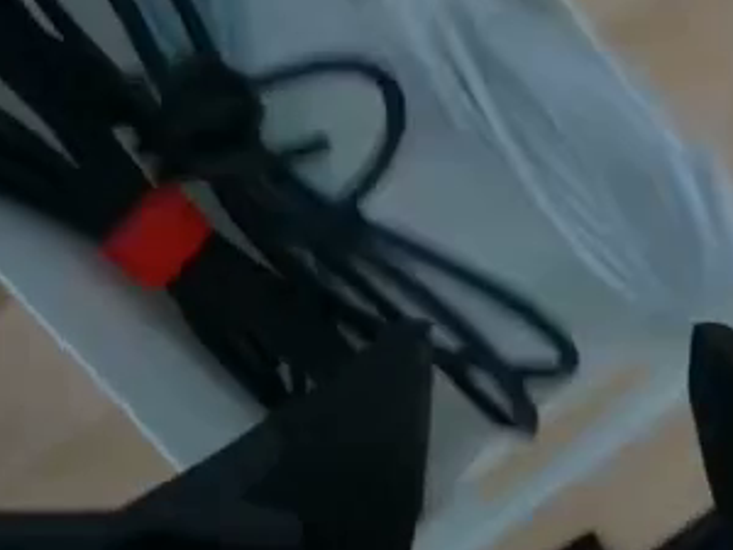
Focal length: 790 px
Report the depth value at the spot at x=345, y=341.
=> It's roughly 20 cm from the lens.
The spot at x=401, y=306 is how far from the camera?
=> Approximately 19 cm.
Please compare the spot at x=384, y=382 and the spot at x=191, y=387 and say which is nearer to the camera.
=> The spot at x=384, y=382 is in front.
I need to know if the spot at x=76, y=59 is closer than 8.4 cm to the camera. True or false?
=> False
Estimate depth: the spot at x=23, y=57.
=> I'd estimate 20 cm.
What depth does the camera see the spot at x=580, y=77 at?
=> 23 cm, roughly.
